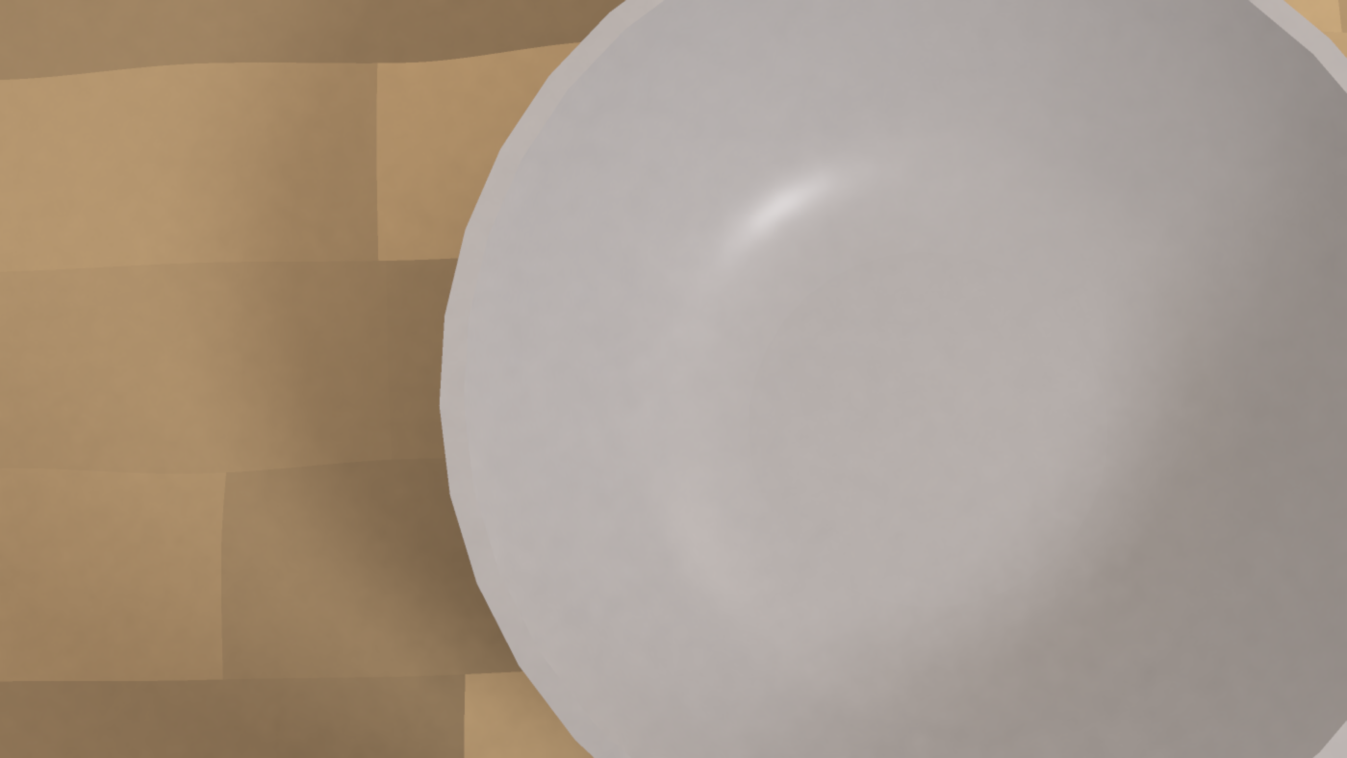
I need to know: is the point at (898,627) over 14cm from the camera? yep
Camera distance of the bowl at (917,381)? 31.5cm
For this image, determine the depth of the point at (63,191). 32.5cm
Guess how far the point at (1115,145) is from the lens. 31.0cm
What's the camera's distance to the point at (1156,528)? 31.1cm
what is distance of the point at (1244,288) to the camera 30.7cm
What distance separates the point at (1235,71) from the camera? 29.4cm
